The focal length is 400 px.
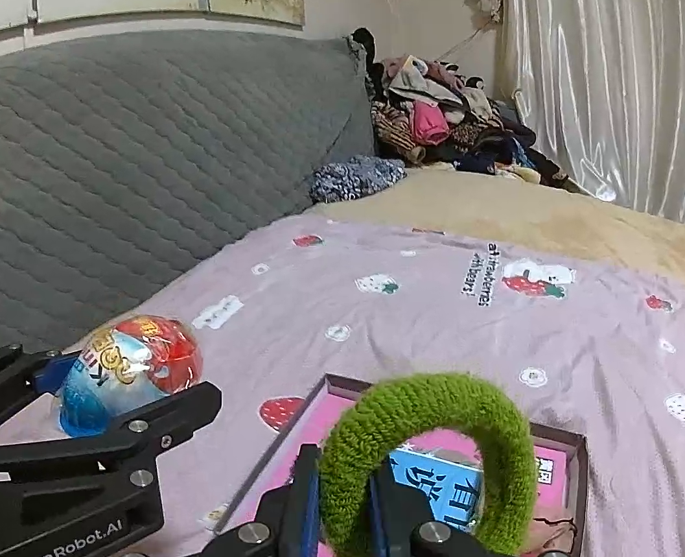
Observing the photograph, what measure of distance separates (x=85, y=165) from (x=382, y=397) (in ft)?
2.557

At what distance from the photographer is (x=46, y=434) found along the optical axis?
1.269 feet

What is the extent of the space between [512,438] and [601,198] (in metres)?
2.286

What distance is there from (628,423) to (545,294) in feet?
0.997

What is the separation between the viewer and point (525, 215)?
3.471ft

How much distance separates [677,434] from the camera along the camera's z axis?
329 mm

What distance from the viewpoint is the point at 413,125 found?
5.395 ft

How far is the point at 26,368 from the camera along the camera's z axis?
0.133m

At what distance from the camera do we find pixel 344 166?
134.6 centimetres

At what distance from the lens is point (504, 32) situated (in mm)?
1996

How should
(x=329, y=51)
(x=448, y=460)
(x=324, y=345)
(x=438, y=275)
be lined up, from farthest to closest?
(x=329, y=51) → (x=438, y=275) → (x=324, y=345) → (x=448, y=460)

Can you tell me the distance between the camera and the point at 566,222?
1005 mm

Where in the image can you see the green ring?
(429,471)

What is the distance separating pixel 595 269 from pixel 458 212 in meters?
0.436

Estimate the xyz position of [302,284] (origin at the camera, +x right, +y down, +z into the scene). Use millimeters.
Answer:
(-70, 11, 695)

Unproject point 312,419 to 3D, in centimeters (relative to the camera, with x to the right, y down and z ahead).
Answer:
(-3.4, 15.6, 42.5)

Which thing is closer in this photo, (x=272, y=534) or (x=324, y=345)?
(x=272, y=534)

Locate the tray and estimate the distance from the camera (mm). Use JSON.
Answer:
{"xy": [579, 490], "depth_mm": 292}

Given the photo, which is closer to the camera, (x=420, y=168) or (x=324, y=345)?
(x=324, y=345)
